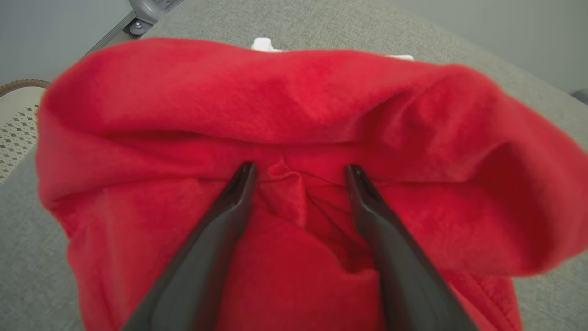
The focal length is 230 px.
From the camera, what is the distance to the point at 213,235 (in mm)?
72

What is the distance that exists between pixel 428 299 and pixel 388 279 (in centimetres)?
1.2

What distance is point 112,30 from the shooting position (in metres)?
0.42

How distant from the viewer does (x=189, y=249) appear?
0.07 meters

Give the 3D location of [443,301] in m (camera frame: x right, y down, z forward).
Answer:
(0.039, 0.036, 0.055)

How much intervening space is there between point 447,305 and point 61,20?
22.37 inches

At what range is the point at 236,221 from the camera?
82mm

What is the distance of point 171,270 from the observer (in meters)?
0.06

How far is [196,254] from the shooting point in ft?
0.22

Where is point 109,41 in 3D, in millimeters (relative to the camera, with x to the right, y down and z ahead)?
(-365, -235, 427)

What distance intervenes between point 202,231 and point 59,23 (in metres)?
0.50

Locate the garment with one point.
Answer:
(294, 100)

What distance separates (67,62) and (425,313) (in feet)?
1.89

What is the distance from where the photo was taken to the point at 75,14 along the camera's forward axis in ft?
1.16

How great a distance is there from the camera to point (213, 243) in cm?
7.0
